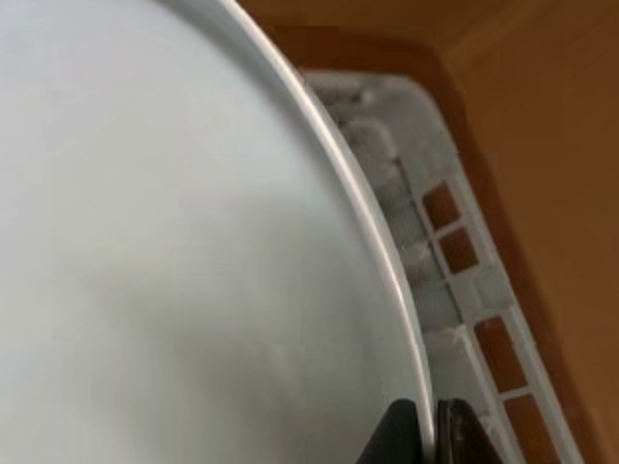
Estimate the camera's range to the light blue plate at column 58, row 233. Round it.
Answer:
0.15 m
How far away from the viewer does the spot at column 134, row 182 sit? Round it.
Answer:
0.13 m
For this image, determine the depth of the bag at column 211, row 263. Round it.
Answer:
bag not visible
